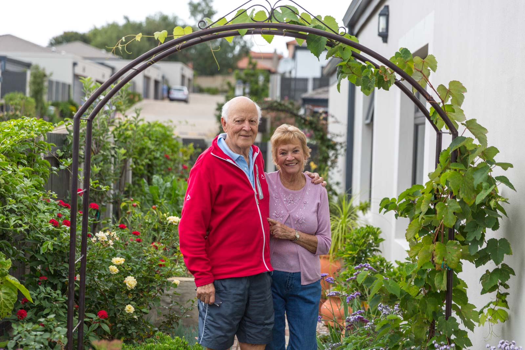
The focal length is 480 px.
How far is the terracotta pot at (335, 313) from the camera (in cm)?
416.8
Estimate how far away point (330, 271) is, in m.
4.938
